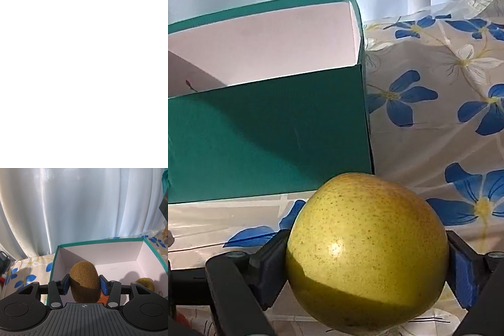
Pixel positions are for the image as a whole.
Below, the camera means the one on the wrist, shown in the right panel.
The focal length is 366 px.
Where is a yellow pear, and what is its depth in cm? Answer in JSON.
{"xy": [366, 251], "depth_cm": 9.9}
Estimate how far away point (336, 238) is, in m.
0.10
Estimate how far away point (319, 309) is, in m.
0.10
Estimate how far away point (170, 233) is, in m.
0.28
